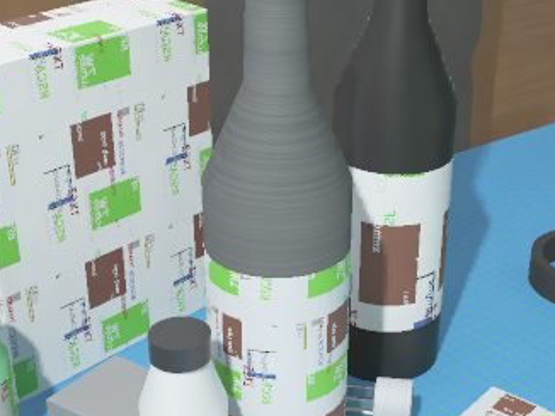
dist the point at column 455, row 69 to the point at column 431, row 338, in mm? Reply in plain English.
They're about 630 millimetres apart.
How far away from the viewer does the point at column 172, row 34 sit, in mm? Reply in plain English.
The point at column 172, row 34 sits about 699 millimetres away.
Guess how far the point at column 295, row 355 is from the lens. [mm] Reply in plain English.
The camera is 559 millimetres from the point at column 295, row 355.
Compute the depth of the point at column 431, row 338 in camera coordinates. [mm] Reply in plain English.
I'd estimate 715 millimetres.
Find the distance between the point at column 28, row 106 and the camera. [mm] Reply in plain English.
Approximately 636 millimetres.
